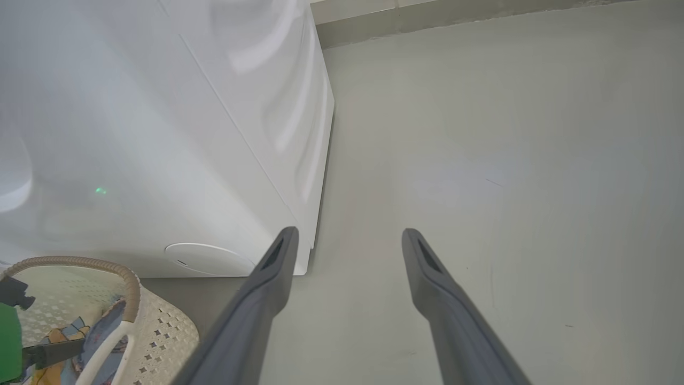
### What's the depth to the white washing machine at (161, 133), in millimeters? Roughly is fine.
159

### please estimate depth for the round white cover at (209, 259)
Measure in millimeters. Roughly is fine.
313

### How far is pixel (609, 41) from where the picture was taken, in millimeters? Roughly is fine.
525

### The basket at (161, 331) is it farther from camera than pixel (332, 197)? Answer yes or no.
no

